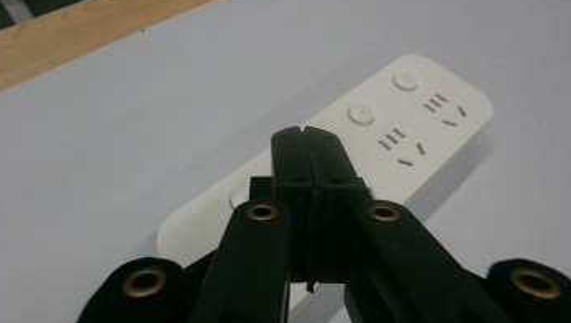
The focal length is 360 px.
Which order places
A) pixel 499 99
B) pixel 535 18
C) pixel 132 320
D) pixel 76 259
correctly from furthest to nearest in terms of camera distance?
1. pixel 535 18
2. pixel 499 99
3. pixel 76 259
4. pixel 132 320

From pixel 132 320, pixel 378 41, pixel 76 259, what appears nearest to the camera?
pixel 132 320

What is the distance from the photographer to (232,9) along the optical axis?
313 mm

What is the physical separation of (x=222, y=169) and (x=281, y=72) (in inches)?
3.77

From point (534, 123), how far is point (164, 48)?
0.278m

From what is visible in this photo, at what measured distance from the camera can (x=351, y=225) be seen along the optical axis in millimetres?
79

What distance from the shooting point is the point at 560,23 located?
0.328 meters

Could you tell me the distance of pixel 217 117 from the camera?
241 mm

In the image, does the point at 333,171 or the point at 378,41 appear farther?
the point at 378,41

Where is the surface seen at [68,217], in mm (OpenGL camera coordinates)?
(-121, -31, -194)

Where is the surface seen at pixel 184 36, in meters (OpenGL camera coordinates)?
(-0.081, 0.100, -0.288)

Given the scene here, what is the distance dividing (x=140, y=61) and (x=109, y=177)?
0.104m

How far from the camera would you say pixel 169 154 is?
8.72 inches

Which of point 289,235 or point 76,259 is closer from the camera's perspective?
point 289,235

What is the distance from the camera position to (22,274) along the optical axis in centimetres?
17.4

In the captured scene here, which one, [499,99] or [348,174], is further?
[499,99]

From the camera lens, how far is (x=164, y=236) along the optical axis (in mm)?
159

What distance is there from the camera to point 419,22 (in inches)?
12.48

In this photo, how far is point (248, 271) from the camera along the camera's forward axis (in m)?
0.060

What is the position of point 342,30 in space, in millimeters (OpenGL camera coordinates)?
(47, 110, -304)

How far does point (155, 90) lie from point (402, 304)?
23.6 cm

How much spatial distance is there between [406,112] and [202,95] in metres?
0.136

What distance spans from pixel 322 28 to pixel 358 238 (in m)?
0.262
